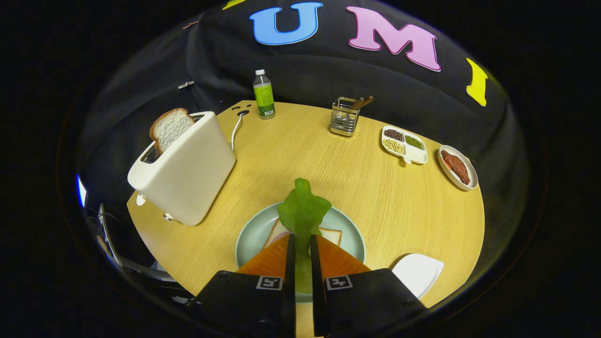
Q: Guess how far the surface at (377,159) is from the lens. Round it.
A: 37 centimeters
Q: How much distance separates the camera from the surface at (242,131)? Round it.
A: 48 centimeters
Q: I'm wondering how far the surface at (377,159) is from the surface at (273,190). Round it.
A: 28 centimeters
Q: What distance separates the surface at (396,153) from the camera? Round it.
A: 37 centimeters
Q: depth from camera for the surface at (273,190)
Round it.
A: 32 centimeters
